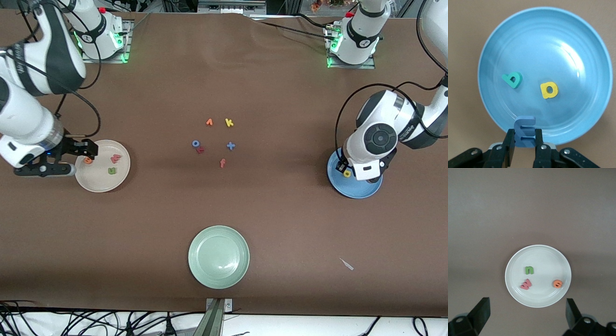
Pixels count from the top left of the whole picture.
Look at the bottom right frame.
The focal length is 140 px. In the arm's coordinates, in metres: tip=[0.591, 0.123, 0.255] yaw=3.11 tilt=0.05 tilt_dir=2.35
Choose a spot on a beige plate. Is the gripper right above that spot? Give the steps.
Beige plate: at (538, 251)
Going straight down, the gripper lands at: (530, 259)
Error right in the image ≈ 0.023 m
Error up in the image ≈ 0.025 m
Image right, in the arm's axes = (cos(yaw), sin(yaw)) = (cos(3.11), sin(3.11)) = (-1.000, 0.032)
Image up, in the arm's axes = (-sin(yaw), cos(yaw)) = (-0.032, -1.000)
Move = error right · image right + error up · image up = 0.023 · (-1.000, 0.032) + 0.025 · (-0.032, -1.000) = (-0.024, -0.024) m
Target = tip + move = (0.591, 0.123) + (-0.024, -0.024) = (0.567, 0.099) m
Distance to move = √((-0.024)² + (-0.024)²) = 0.034 m
Lined up (within 0.02 m)? 0.034 ≥ 0.02, so no
